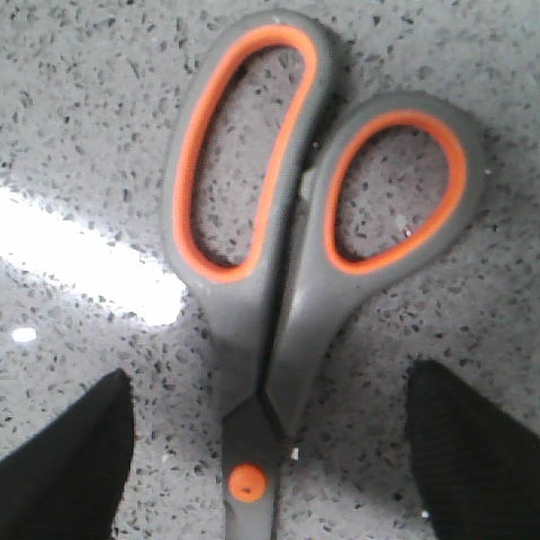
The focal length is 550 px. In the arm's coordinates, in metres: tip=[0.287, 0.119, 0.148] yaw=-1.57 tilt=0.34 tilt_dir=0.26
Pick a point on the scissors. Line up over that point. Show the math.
Scissors: at (277, 306)
Where the gripper would land: (286, 377)
Gap right in the picture ≈ -0.002 m
Gap up in the picture ≈ 0.018 m
Picture right, in the arm's axes = (cos(yaw), sin(yaw)) = (cos(-1.57), sin(-1.57)) = (0.001, -1.000)
Picture up, in the arm's axes = (-sin(yaw), cos(yaw)) = (1.000, 0.001)
Move = gap right × picture right + gap up × picture up = -0.002 × (0.001, -1.000) + 0.018 × (1.000, 0.001) = (0.018, 0.002) m
New position = tip + move = (0.287, 0.119) + (0.018, 0.002) = (0.305, 0.121) m
Length of the move = √(0.018² + 0.002²) = 0.018 m
Lined up before the move (within 0.02 m)? 0.018 < 0.02, so yes
